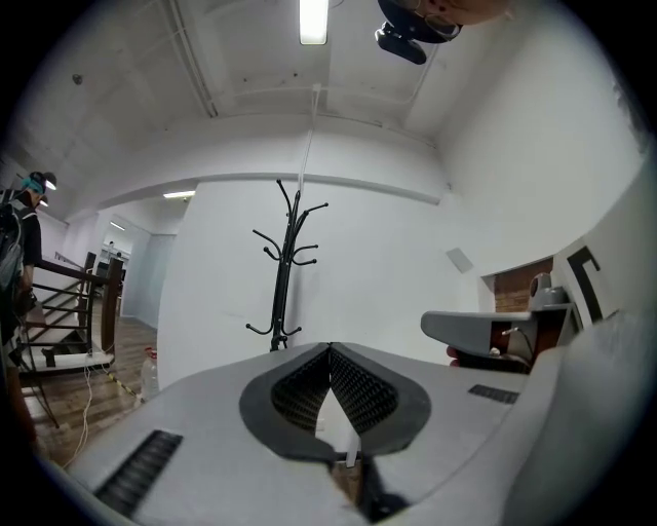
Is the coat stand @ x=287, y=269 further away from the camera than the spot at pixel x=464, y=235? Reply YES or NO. NO
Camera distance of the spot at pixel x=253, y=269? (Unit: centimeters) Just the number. 100
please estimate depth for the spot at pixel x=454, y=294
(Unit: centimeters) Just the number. 104
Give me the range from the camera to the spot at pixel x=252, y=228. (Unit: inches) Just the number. 43
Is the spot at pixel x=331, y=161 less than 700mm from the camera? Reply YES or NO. NO
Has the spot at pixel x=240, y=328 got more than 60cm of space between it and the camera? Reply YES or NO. YES
